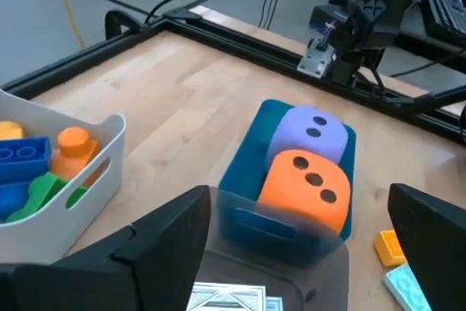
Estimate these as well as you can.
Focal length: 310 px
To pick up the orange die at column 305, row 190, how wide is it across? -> 0.077 m.
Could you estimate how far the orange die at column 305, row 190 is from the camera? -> 0.283 m.
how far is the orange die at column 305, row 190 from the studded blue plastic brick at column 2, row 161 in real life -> 0.262 m.
